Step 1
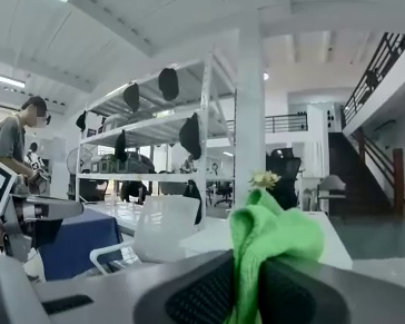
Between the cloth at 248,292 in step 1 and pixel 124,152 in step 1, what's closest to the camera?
cloth at 248,292 in step 1

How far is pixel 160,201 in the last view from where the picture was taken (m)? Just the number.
1.09

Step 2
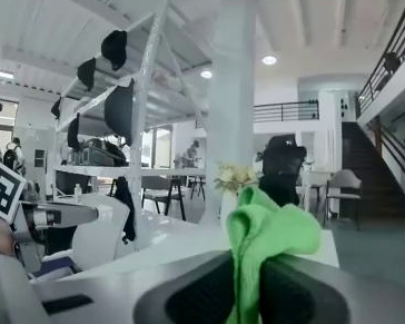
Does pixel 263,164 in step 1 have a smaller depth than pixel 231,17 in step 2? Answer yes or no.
no

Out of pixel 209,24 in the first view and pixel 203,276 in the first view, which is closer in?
pixel 203,276 in the first view

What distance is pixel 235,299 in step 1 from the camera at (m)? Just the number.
0.09

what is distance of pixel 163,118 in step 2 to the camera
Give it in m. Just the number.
1.43

